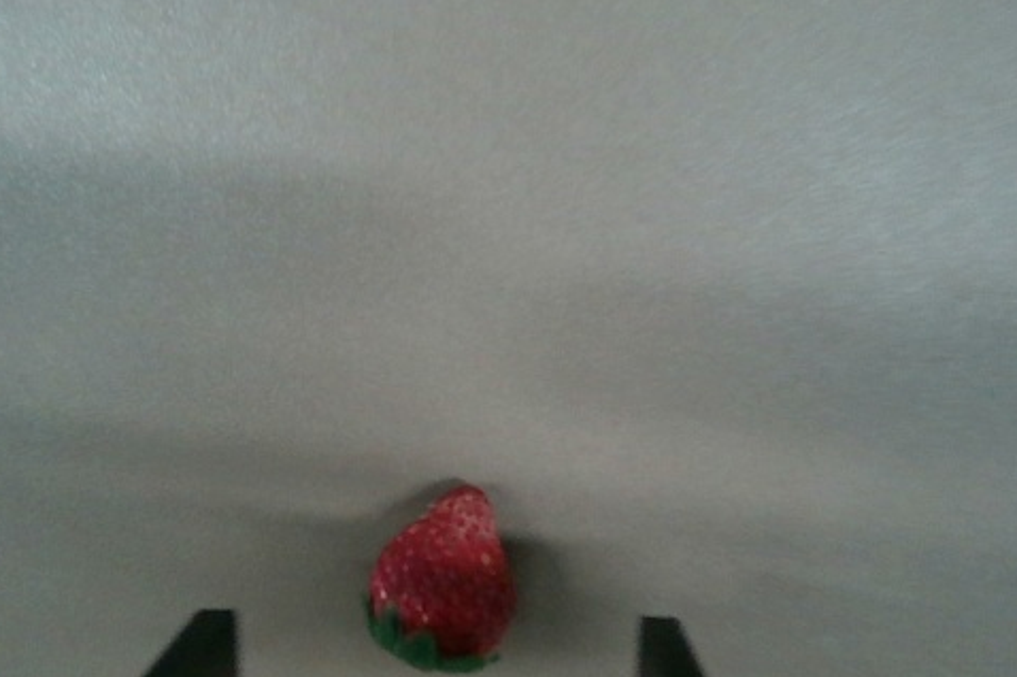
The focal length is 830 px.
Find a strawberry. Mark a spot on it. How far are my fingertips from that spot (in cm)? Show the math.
Where the fingertips would meet: pixel (438, 674), depth ~ 16.4 cm
Strawberry: pixel (443, 588), depth ~ 16.8 cm
Ahead = object depth - fingertip depth = 16.8 - 16.4 = 0.4 cm
Right of the fingertips ~ 0.1 cm
Down from the fingertips ~ -1.6 cm
Total distance = sqrt(ahead**2 + right**2 + down**2) = sqrt(0.4**2 + 0.1**2 + (-1.6)**2) = 1.7 cm
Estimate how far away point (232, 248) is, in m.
0.172
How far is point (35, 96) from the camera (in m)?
0.168
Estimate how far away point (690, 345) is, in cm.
17.3
